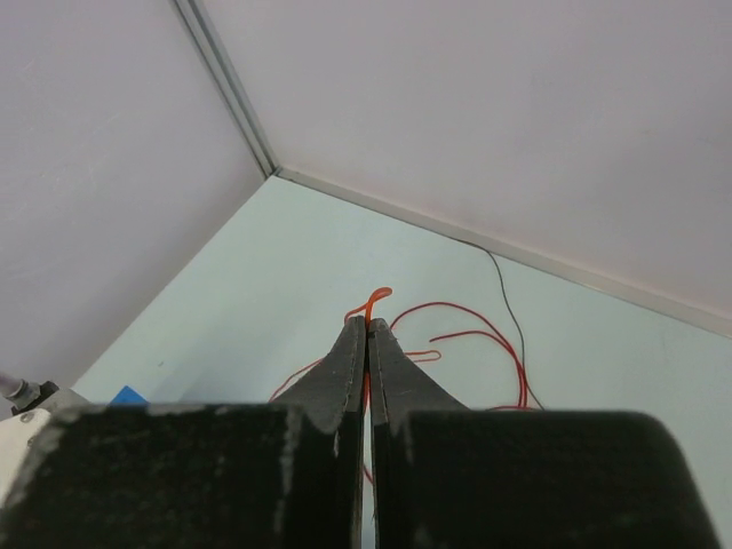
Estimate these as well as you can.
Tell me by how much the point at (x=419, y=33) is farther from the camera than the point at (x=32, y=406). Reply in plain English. Something like 22.1 cm.
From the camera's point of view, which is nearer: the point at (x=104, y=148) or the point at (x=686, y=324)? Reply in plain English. The point at (x=686, y=324) is closer to the camera.
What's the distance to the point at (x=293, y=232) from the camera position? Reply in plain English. 73.8 cm, roughly.
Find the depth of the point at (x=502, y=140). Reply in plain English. About 51.2 cm.
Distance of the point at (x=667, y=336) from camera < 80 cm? Yes.
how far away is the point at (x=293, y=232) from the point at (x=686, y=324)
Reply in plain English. Approximately 55.9 cm.
